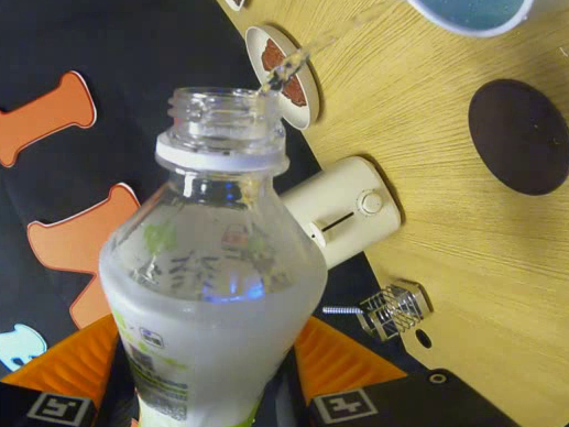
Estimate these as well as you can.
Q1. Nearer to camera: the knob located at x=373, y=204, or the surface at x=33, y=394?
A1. The surface at x=33, y=394.

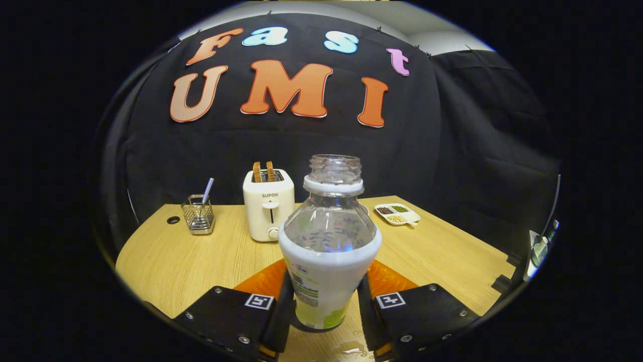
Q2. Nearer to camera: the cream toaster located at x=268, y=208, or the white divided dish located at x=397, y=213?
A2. The cream toaster.

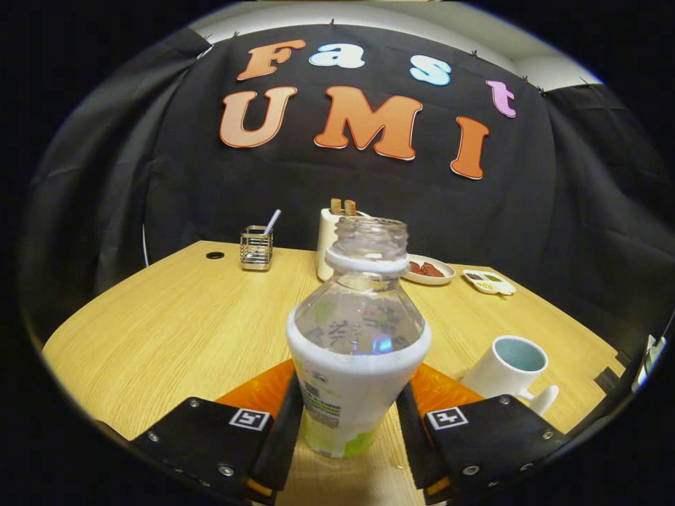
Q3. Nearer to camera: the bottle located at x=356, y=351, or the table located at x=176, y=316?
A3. The bottle.

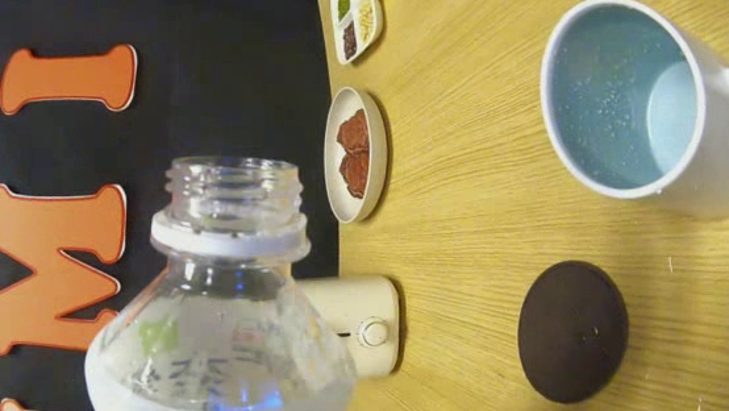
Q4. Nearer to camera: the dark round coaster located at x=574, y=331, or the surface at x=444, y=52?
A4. The dark round coaster located at x=574, y=331.

